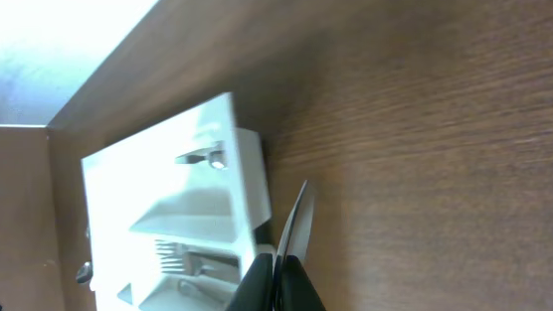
**How far does the camera sit from the point at <354, 263>? Report lengths in m. No need to be exact.**
0.23

**Tell me how far it is between the point at <76, 69> and the point at <343, 89>. Report lengths in m. No need to be exact.**
0.59

**For the log: distance between the point at <338, 209> and the point at <298, 71>? Report lengths in m. No need to be exact.**
0.11

**how far is it the point at <516, 10> to the point at <87, 249>
Report lengths in m. No need to be exact.**
0.85

**How big is the depth gap between the point at <298, 71> and the point at <516, 10>? Report lengths in m. No need to be exact.**
0.10

**What's the depth to the point at <87, 249>? Report lengths in m. No need to be exact.**
0.73

**depth from camera for the point at <338, 209>
Report lengths in m. No need to be exact.**
0.24

**Let me know the depth of the point at <76, 69>. Report lengths in m. No need to be exact.**
0.61

